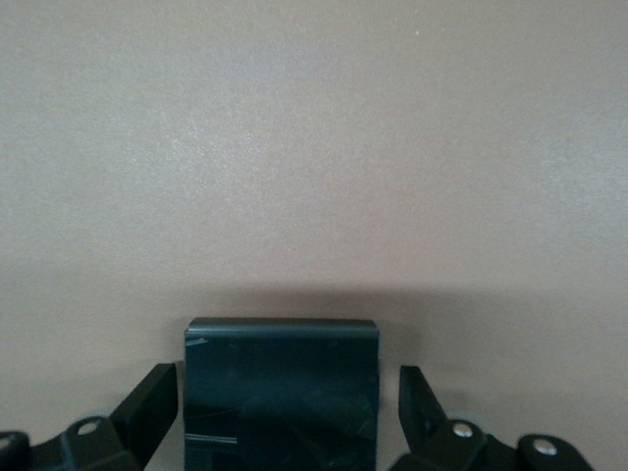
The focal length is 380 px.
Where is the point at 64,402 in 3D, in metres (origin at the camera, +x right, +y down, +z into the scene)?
(-0.104, 0.068, 0.155)

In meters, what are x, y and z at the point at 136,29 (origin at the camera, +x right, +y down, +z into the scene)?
(-0.074, -0.085, 0.155)

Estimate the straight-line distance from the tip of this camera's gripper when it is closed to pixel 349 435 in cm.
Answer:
3.5

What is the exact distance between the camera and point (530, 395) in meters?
0.162

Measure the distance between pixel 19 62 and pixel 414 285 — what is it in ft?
0.611

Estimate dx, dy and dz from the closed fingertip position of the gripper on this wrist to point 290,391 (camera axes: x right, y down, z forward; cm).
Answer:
(0.1, -0.1, -2.0)

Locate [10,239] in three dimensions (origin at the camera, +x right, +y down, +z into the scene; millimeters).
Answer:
(-125, 1, 153)

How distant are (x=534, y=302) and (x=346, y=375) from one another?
8.7 centimetres

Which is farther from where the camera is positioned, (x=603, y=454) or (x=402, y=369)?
(x=603, y=454)

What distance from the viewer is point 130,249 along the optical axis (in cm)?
15.5

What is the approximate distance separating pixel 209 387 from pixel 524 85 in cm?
17.8

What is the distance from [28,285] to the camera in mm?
154

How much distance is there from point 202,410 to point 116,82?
135 millimetres

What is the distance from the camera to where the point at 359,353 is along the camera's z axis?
0.143m

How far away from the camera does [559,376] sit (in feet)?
0.533

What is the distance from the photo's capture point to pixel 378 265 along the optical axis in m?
0.159

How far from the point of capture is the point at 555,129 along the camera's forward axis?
0.161 m

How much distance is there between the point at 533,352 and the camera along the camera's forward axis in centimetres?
16.2

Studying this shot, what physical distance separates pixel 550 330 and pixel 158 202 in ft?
0.573

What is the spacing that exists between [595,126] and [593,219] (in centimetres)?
4.0

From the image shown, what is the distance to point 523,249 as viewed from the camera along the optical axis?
6.35 inches

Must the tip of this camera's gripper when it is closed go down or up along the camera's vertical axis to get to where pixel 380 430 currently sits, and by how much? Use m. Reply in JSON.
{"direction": "down", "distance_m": 0.022}

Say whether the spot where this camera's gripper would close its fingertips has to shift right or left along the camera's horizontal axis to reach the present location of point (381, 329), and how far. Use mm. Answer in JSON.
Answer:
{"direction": "right", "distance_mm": 38}
